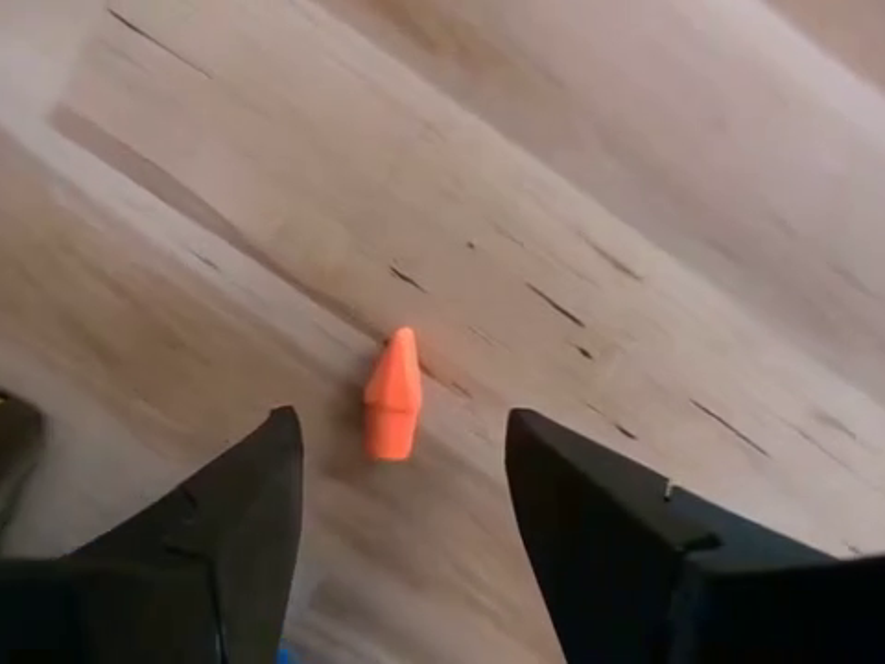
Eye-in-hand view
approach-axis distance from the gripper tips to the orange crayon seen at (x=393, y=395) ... 11 mm
